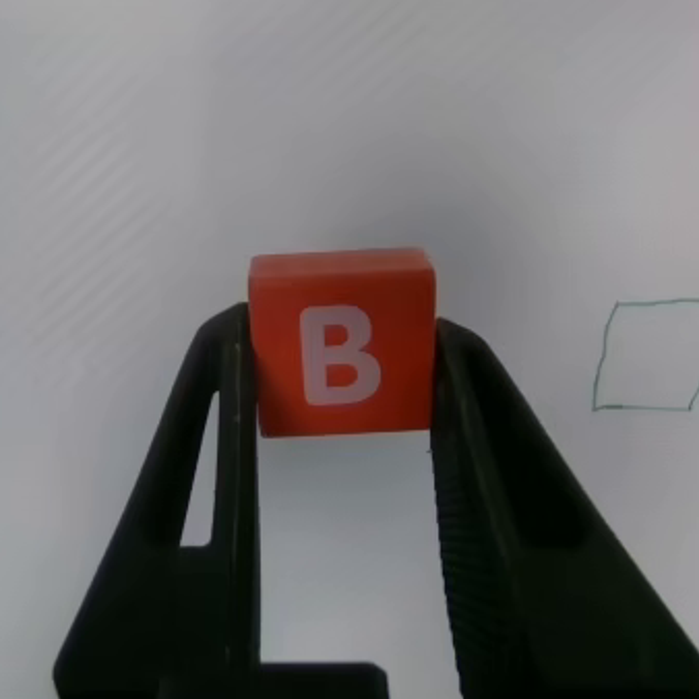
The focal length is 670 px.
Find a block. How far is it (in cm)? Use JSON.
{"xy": [340, 302], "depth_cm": 10.7}
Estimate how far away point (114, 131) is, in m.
0.197
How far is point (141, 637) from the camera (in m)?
0.070
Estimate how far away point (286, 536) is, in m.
0.250
